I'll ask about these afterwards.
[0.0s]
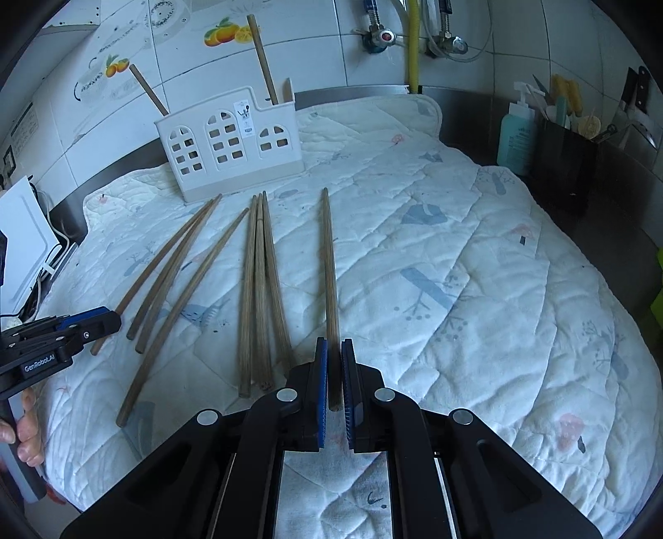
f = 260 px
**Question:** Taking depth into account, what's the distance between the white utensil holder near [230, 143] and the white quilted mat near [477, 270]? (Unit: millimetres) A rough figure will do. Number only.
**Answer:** 314

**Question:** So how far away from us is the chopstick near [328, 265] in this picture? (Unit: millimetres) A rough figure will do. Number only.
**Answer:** 182

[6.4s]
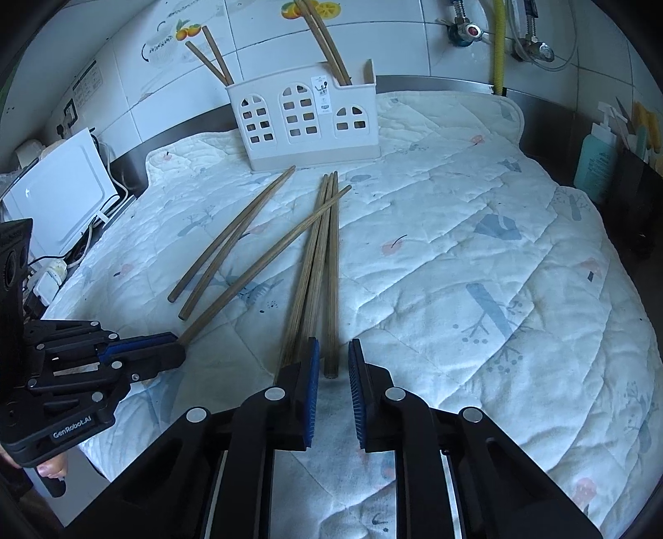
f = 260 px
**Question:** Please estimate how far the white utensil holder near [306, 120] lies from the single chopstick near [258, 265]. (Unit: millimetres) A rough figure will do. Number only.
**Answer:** 211

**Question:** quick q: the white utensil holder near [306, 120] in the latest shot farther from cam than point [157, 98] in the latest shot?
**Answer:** No.

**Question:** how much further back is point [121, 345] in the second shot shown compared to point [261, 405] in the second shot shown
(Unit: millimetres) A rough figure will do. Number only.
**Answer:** 45

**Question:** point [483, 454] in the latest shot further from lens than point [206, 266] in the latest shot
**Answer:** No.

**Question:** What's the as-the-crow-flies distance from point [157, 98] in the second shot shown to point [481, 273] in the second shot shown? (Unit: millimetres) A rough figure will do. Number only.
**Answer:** 672

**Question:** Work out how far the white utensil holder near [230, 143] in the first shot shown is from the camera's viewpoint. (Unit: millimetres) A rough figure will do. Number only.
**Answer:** 279

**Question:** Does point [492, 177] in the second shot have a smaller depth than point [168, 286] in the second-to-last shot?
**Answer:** No.

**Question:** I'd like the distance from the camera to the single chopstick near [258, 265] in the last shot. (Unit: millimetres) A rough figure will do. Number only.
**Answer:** 189

